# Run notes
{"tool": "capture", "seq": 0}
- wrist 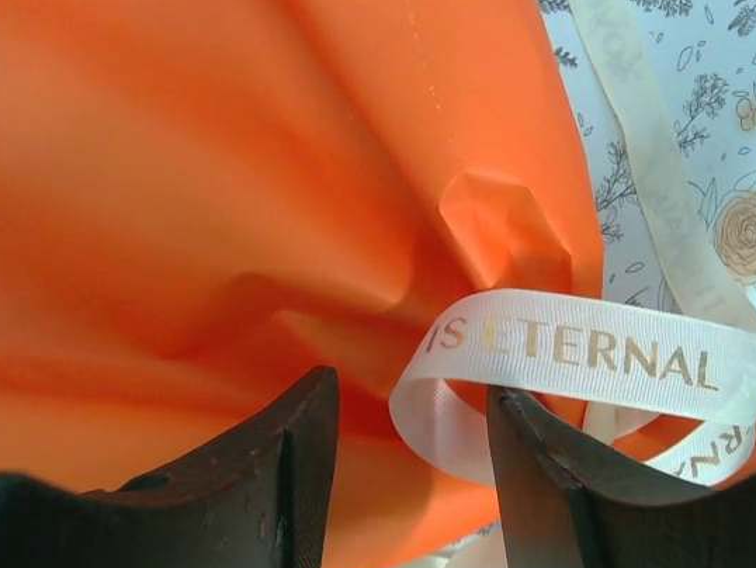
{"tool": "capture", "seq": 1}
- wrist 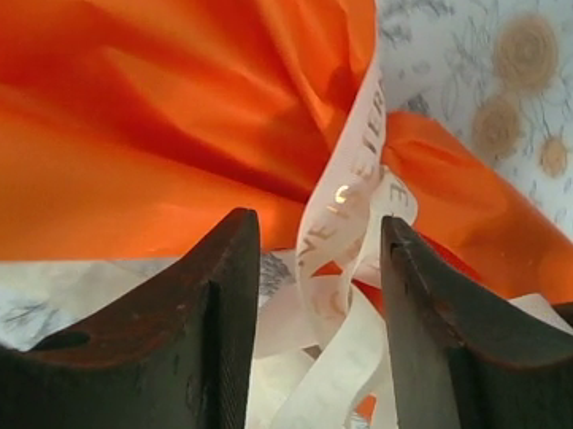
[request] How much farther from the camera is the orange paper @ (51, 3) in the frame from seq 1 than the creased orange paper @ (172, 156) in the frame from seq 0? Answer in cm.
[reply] 6.3 cm
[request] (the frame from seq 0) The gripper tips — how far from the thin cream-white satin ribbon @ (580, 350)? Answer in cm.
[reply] 4.5 cm
